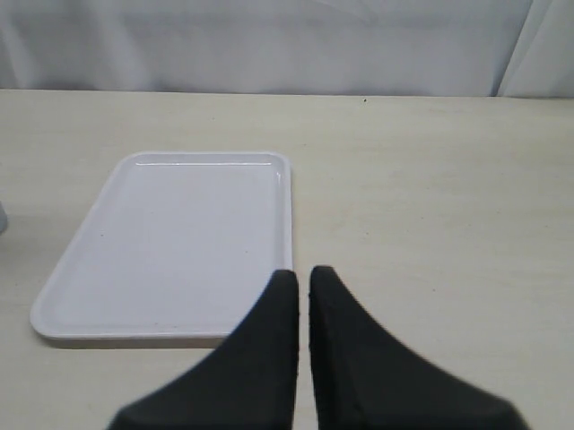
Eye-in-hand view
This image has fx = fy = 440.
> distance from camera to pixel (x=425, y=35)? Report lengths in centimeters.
67.8 cm
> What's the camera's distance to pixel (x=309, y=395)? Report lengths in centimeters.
30.4 cm
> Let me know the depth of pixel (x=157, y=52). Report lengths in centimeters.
71.0 cm
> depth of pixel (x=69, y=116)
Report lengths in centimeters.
65.8 cm
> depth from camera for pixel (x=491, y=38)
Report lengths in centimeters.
67.5 cm
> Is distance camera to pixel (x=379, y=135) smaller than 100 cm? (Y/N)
Y
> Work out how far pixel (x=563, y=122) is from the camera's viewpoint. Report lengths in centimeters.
66.5 cm
